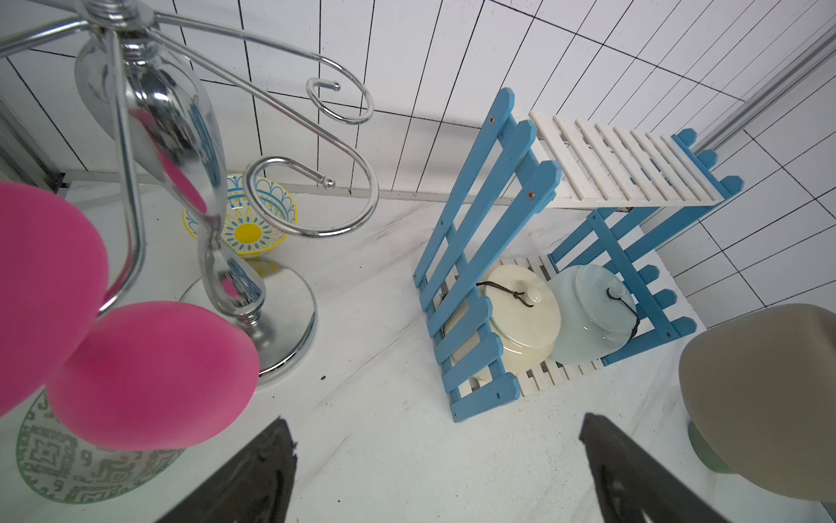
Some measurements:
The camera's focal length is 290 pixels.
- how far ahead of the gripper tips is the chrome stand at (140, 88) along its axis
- 3.4in
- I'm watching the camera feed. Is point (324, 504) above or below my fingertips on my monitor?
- below
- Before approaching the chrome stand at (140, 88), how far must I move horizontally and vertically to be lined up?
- 5.1in left, then 3.7in up
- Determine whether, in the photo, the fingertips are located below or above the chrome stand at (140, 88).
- below
